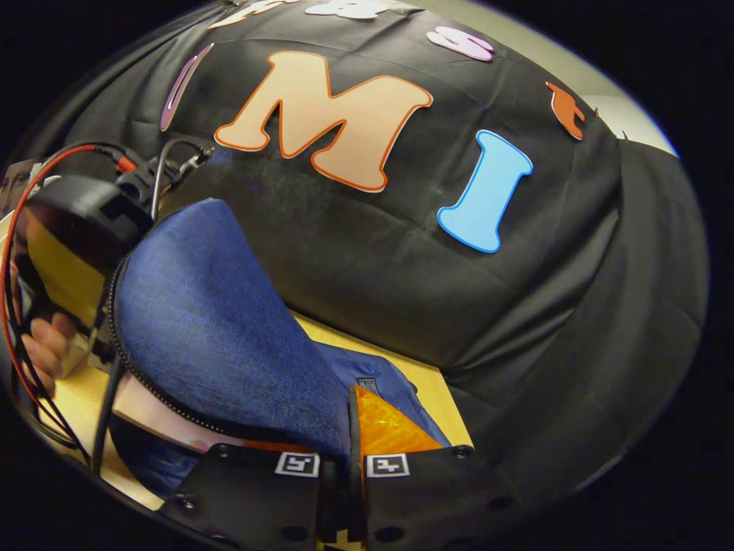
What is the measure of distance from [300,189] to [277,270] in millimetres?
199

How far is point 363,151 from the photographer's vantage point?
1.361 feet

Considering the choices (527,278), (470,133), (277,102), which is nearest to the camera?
(277,102)

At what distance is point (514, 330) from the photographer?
557mm

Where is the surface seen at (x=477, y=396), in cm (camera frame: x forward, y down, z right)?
(62.6, 42.0, 35.6)

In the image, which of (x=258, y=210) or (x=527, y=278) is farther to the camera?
(x=527, y=278)

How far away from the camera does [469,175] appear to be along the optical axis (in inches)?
17.23

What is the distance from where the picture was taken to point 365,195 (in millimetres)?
449

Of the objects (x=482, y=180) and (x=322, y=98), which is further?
(x=482, y=180)

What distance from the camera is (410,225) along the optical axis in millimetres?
471

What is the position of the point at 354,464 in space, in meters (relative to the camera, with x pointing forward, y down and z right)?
(0.064, 0.078, -0.003)

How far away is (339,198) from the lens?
0.45 m

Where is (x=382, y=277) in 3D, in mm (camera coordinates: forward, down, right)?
(507, 4, 33)

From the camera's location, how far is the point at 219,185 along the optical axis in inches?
16.74

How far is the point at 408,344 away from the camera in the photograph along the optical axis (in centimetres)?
56.7

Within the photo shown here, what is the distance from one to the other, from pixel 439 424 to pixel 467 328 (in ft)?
0.87

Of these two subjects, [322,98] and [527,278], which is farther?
[527,278]

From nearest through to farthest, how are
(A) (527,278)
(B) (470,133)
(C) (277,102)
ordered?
(C) (277,102)
(B) (470,133)
(A) (527,278)

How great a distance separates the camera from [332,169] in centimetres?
42.7

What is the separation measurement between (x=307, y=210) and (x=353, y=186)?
0.10 meters

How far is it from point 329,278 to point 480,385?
572 mm

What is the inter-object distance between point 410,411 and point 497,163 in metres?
0.54

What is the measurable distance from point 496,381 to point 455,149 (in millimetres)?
713
